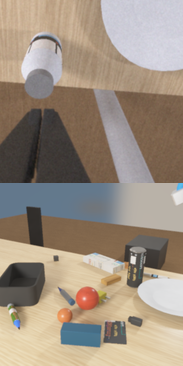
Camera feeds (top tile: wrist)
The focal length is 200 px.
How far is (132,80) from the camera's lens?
365mm

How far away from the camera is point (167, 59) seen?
336 mm

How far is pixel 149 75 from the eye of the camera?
365mm

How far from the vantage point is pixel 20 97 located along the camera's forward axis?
1.195 meters

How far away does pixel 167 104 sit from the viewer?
4.502 ft

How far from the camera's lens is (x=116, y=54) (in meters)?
0.334

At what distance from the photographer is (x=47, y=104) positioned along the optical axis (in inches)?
49.22

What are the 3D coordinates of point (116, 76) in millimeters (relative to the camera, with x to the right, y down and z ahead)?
(42, -26, 357)

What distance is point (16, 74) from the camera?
0.328 metres

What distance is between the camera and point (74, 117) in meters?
1.332

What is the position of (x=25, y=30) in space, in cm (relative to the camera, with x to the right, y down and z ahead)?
(-10.0, -9.2, 29.2)
